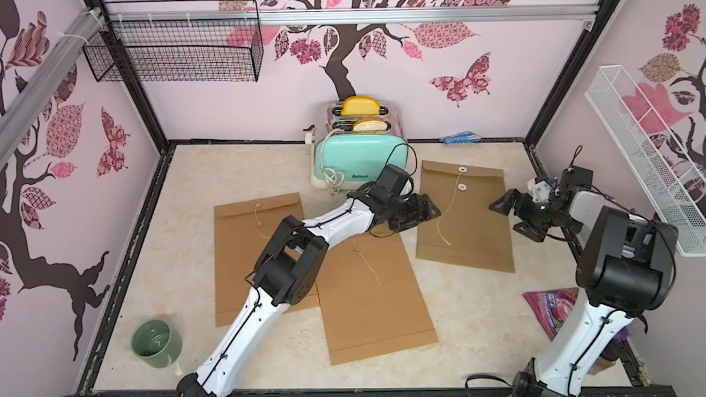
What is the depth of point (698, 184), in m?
0.717
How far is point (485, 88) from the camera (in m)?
1.136
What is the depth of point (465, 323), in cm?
87.2
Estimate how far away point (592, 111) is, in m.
0.918
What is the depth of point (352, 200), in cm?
78.2
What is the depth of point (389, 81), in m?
1.122
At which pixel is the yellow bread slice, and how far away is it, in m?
(352, 106), 1.044 m
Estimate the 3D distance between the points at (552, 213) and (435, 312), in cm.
33.9
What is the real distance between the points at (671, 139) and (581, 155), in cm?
17.3
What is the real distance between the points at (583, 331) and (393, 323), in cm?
38.7
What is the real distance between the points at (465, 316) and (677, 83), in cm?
63.1
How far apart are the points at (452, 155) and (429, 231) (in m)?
0.313
